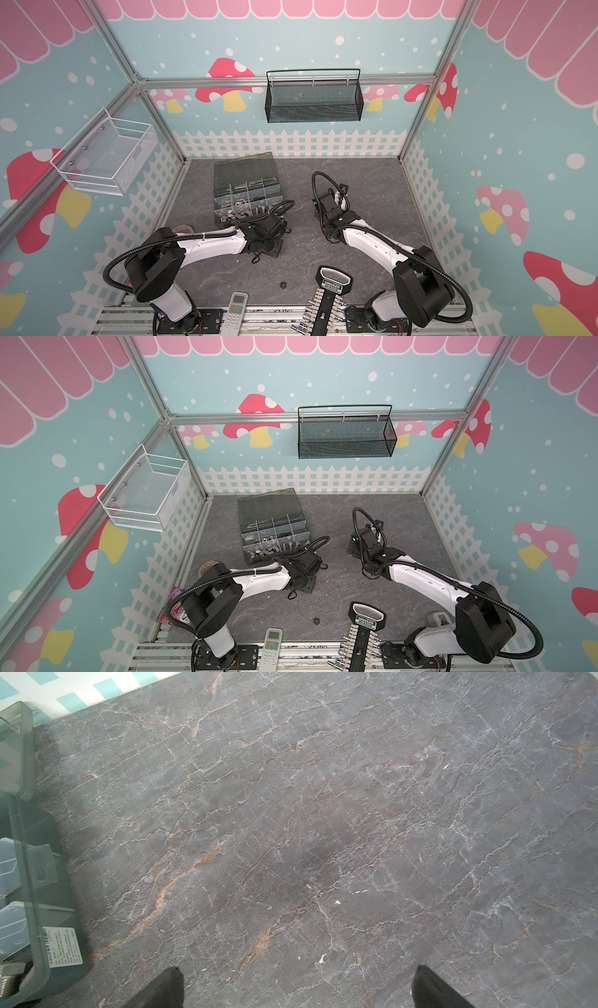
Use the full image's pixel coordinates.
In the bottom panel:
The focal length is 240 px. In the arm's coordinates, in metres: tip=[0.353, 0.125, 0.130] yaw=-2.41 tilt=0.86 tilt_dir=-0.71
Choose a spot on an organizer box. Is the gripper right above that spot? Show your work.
Organizer box: pixel (26, 866)
Spot straight below the gripper: (315, 965)
Error right in the image ≈ -0.254 m
Error up in the image ≈ 0.080 m
Image right, in the arm's axes = (cos(yaw), sin(yaw)) = (cos(-2.41), sin(-2.41)) = (-0.744, -0.668)
Image up, in the arm's axes = (-sin(yaw), cos(yaw)) = (0.668, -0.744)
Move = error right · image right + error up · image up = -0.254 · (-0.744, -0.668) + 0.080 · (0.668, -0.744) = (0.242, 0.110) m
New position = tip + move = (0.353, 0.125) + (0.242, 0.110) = (0.595, 0.235) m
Distance to move = √(0.242² + 0.110²) = 0.266 m
Lined up (within 0.02 m)? 0.266 ≥ 0.02, so no
